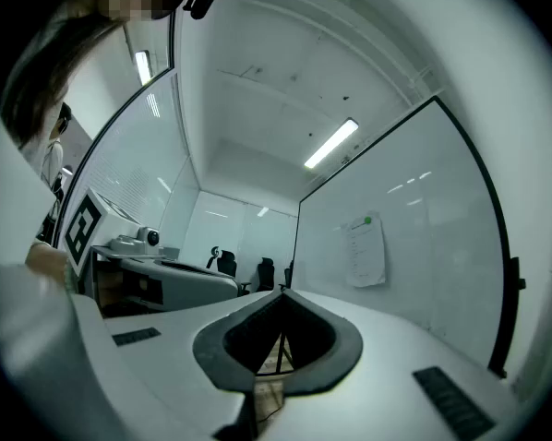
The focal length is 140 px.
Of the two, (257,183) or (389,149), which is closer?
(389,149)

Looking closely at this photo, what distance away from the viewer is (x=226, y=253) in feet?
7.779

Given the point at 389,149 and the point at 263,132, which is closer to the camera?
the point at 389,149

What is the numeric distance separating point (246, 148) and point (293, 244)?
8.703 feet

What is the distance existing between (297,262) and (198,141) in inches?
91.01

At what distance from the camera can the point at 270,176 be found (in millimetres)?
3378

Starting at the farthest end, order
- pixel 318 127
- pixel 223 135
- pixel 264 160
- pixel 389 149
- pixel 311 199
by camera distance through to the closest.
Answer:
pixel 264 160 > pixel 223 135 > pixel 318 127 > pixel 311 199 > pixel 389 149

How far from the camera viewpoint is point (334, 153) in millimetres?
2412

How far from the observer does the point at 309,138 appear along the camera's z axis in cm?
264.7

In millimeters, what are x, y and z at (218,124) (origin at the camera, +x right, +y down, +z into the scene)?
(-1217, -2002, 2458)

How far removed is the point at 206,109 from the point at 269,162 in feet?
6.348

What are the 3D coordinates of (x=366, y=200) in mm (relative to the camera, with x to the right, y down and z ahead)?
(401, -90, 549)

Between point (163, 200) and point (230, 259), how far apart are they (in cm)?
138.3

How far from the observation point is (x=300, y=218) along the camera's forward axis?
122.3cm

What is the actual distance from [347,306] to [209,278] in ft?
0.344

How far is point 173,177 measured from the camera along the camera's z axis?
157.9 cm

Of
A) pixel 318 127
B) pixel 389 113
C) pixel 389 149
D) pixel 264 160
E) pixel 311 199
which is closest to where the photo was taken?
pixel 389 149

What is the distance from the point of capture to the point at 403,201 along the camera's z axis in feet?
1.223

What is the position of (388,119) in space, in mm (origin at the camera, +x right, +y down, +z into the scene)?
(1812, -1673, 1573)

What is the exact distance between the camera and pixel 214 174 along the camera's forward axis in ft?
9.725

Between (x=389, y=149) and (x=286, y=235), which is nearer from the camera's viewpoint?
(x=389, y=149)

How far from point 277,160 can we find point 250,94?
1772 mm

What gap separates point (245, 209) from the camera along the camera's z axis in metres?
3.132
